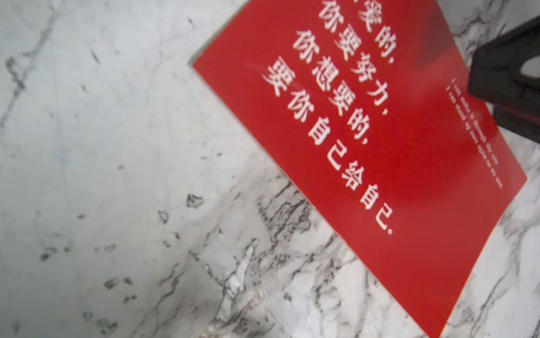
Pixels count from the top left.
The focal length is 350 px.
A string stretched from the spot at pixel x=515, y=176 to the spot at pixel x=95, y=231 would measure 18.1cm.
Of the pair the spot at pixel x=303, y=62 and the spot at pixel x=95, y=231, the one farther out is the spot at pixel x=303, y=62.
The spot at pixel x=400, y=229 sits 13.0cm from the camera.
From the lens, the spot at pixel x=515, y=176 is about 16.6cm away.
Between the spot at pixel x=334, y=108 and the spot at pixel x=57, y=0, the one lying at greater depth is the spot at pixel x=334, y=108.
